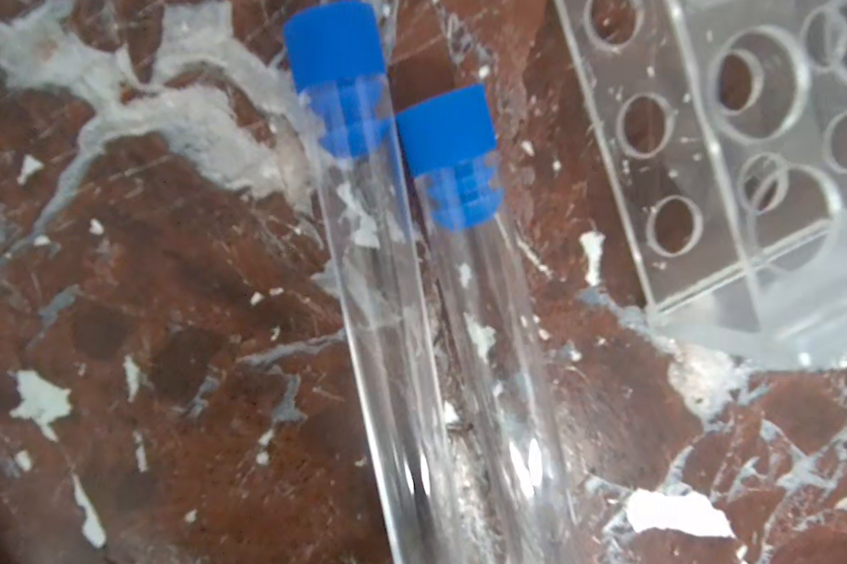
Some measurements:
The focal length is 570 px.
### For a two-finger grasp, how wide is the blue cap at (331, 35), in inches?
Approx. 0.6in.

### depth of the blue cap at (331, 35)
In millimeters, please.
Approx. 90mm.

